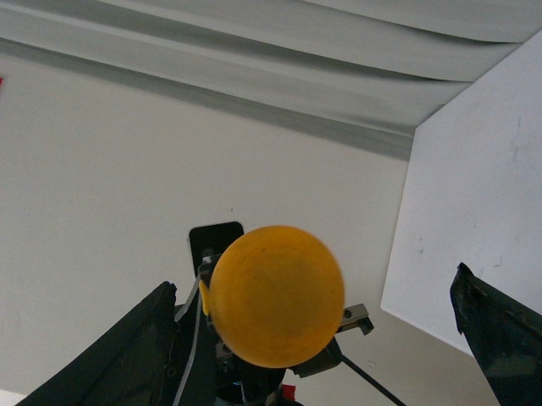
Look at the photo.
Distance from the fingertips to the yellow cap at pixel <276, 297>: 1.5 cm.
